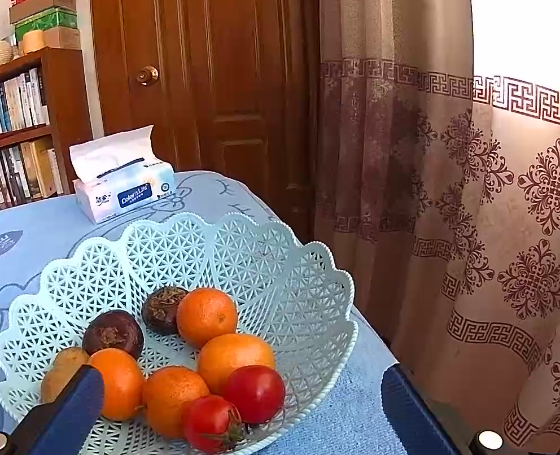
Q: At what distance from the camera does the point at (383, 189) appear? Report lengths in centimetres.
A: ~82 cm
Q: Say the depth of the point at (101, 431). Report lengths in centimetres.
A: ~14 cm
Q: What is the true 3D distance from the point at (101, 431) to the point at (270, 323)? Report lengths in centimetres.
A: ~13 cm
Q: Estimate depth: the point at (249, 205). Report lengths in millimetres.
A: ~449 mm
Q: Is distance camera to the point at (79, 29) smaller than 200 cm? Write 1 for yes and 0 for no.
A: 1
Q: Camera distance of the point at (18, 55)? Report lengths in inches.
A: ~32 in
